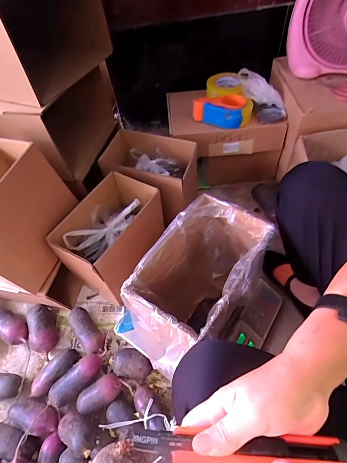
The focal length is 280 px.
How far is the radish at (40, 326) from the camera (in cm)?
74.7
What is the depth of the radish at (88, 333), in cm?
73.8
